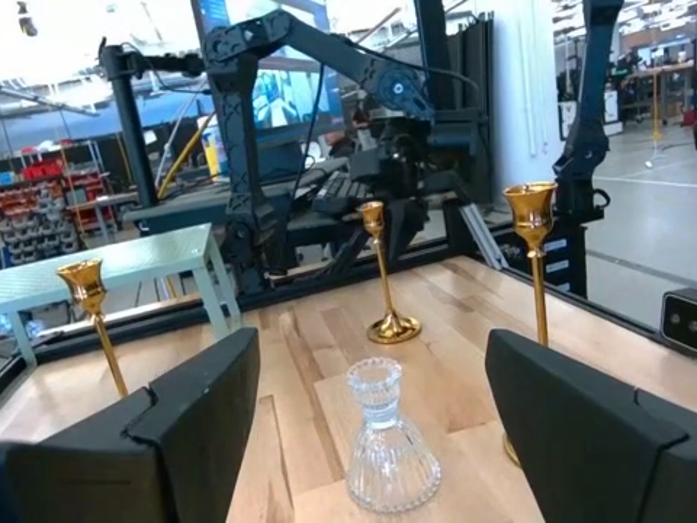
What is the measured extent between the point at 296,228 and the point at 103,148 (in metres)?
3.279

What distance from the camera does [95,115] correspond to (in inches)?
145.23

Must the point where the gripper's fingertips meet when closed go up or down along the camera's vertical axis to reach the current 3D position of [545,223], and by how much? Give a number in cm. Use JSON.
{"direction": "up", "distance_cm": 4.4}

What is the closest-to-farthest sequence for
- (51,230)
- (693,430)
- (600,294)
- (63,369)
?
1. (693,430)
2. (63,369)
3. (600,294)
4. (51,230)

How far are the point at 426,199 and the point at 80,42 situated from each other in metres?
3.890

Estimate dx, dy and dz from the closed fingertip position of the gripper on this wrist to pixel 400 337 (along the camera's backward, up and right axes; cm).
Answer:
(-43.8, -6.9, 5.3)

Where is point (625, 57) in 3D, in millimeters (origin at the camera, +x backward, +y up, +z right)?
(-4237, 1811, 2454)

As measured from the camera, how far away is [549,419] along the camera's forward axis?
0.270ft

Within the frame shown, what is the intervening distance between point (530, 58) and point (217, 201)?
3.153m

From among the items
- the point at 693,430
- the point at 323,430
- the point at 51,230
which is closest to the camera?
the point at 693,430

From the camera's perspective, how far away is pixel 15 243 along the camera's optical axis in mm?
3271

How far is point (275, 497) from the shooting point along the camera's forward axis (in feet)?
1.119

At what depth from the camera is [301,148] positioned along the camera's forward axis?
3.912 ft

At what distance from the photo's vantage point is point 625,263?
98.59 inches

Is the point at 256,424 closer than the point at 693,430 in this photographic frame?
No

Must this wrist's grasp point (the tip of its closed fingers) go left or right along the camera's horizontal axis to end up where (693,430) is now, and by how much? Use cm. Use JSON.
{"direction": "right", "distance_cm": 3.9}

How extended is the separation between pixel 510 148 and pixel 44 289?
359.8 cm

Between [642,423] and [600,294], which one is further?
[600,294]

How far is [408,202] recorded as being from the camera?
58.0cm

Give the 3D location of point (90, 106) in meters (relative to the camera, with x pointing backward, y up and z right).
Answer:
(-3.664, 1.233, -2.057)

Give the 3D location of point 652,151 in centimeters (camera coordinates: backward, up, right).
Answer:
(-454.4, 104.2, 289.1)

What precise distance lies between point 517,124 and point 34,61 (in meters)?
3.675

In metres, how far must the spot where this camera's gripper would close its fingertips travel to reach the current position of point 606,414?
0.052

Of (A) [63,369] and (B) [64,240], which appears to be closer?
(A) [63,369]

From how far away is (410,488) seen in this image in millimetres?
316

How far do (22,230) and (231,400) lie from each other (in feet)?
13.052

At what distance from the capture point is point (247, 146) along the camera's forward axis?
0.668 m
